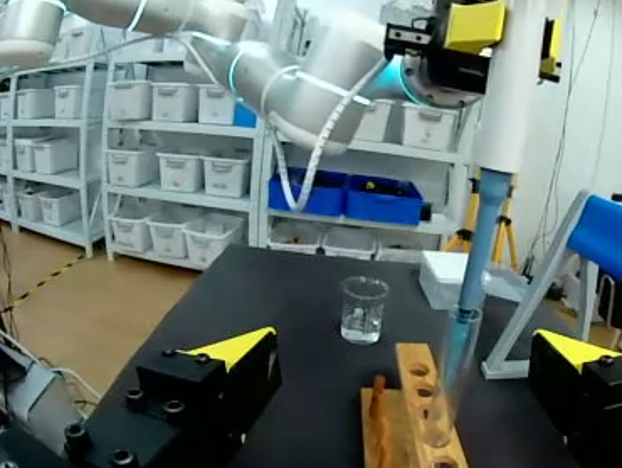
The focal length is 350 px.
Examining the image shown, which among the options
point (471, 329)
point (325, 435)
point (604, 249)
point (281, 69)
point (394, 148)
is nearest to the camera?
point (471, 329)

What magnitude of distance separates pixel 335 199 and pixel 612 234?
1.660m

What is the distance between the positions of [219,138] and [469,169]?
1.694 metres

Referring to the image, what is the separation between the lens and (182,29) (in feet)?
1.887

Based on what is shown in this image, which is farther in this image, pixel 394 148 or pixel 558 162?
pixel 558 162

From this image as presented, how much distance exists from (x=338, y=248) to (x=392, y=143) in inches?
26.88

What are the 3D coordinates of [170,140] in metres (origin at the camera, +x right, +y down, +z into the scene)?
(-1.093, -0.661, 2.478)

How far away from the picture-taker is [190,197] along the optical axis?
6.929 feet

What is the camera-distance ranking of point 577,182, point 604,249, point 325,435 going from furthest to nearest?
1. point 577,182
2. point 325,435
3. point 604,249

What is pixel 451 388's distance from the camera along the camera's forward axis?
0.208 m

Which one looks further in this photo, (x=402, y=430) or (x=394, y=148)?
(x=394, y=148)

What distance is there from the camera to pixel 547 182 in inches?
86.23

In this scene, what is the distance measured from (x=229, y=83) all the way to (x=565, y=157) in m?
2.592

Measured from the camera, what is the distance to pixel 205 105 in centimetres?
196.4

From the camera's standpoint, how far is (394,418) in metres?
0.338

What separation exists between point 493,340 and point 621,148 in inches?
110.23

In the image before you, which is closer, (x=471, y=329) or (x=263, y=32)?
(x=471, y=329)

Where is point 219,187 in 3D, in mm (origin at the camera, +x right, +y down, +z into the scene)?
(-569, -269, 2117)

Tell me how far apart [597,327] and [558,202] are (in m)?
1.029

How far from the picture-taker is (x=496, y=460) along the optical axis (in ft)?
0.911

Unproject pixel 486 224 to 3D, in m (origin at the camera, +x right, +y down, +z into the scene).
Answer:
(0.086, -0.004, 0.161)

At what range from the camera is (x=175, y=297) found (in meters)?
2.002

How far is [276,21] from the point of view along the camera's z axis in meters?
1.717
